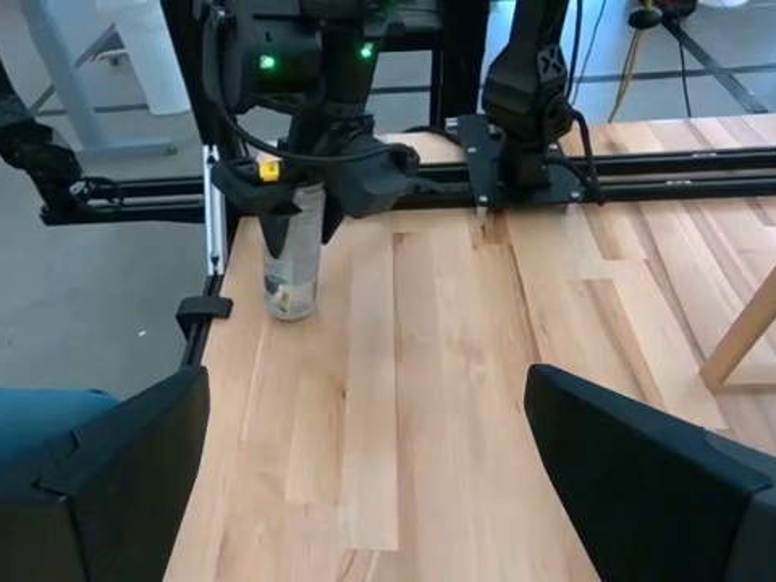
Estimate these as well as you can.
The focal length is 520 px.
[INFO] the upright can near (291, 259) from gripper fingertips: 37.9 cm.
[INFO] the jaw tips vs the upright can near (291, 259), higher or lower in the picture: Lower.
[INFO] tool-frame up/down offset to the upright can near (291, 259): Down by 8.4 cm.
